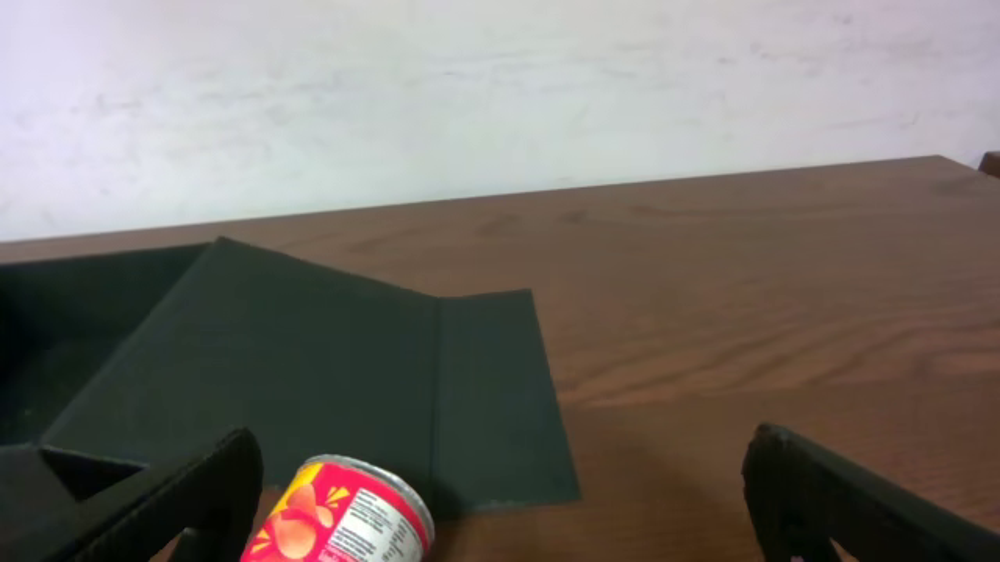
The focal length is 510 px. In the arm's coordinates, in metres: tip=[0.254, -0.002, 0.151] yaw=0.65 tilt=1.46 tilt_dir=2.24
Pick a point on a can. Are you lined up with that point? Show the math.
Can: pixel (349, 515)
Where the gripper would land, going straight down: below the picture
Offset right in the picture ≈ -0.067 m
Offset up in the picture ≈ 0.054 m
Picture right, in the arm's axes = (cos(yaw), sin(yaw)) = (cos(0.65), sin(0.65)) = (0.796, 0.605)
Picture up, in the arm's axes = (-sin(yaw), cos(yaw)) = (-0.605, 0.796)
Move = offset right × picture right + offset up × picture up = -0.067 × (0.796, 0.605) + 0.054 × (-0.605, 0.796) = (-0.086, 0.002) m
Goal = tip + move = (0.254, -0.002) + (-0.086, 0.002) = (0.168, 0.000) m
Length of the move = √((-0.086)² + 0.002²) = 0.086 m
Lined up (within 0.02 m)? 0.086 ≥ 0.02, so no
